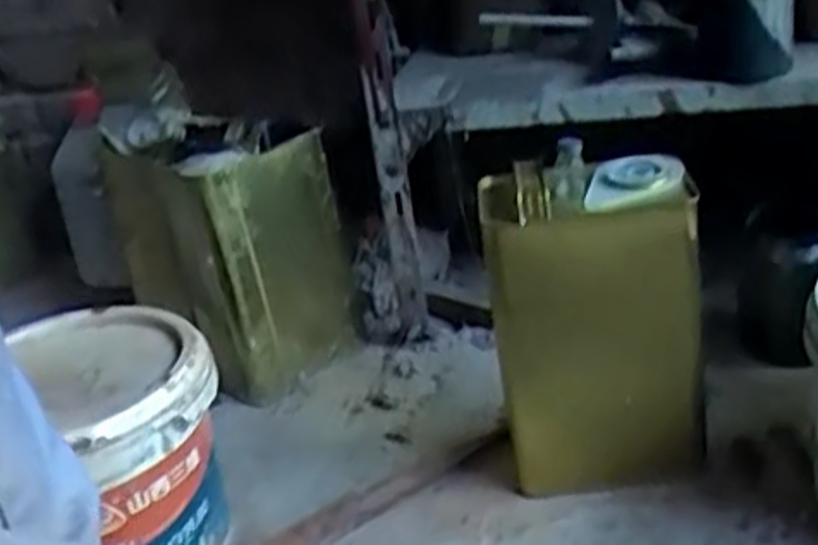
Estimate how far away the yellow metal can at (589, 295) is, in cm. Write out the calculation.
Endpoints: (571, 137), (614, 487)
Real size ≈ 30.0 cm
Size in the image = √((614 − 571)² + (487 − 137)²) = 353 px
Focal length ≈ 980 px
Depth = focal length × real size / size in the image = 980 × 30.0 / 353 = 83.3 cm
